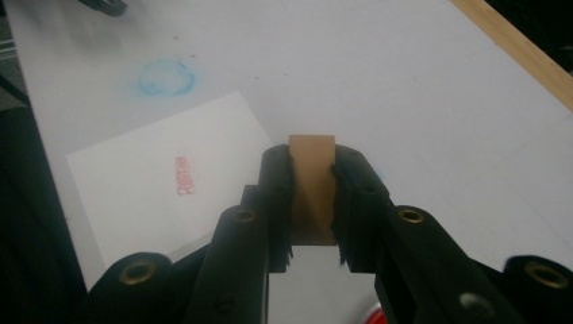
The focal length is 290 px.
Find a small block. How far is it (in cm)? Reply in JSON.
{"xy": [311, 185], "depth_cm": 9.6}
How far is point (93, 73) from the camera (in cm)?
25.8
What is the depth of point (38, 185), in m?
0.245
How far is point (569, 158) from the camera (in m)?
0.301
